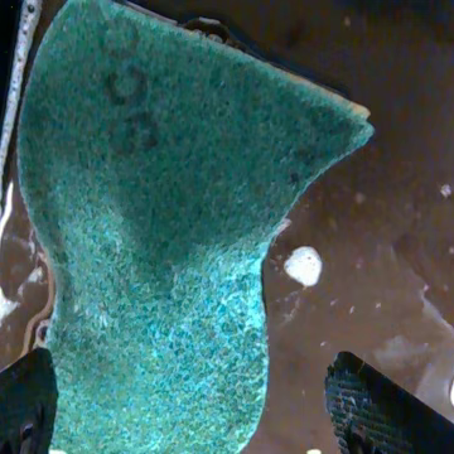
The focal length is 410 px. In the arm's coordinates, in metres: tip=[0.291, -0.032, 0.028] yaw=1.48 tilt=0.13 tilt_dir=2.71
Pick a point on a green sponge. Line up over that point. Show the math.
Green sponge: at (179, 140)
Spot straight below the gripper: (185, 321)
Gap right in the picture ≈ -0.002 m
Gap up in the picture ≈ 0.050 m
Picture right, in the arm's axes = (cos(yaw), sin(yaw)) = (cos(1.48), sin(1.48)) = (0.091, 0.996)
Picture up, in the arm's axes = (-sin(yaw), cos(yaw)) = (-0.996, 0.091)
Move = gap right * picture right + gap up * picture up = -0.002 * (0.091, 0.996) + 0.050 * (-0.996, 0.091) = (-0.050, 0.003) m
Goal = tip + move = (0.291, -0.032) + (-0.050, 0.003) = (0.241, -0.029) m
Length of the move = sqrt((-0.050)^2 + 0.003^2) = 0.050 m
Lined up to begin with (within 0.02 m)? 0.050 >= 0.02, so no
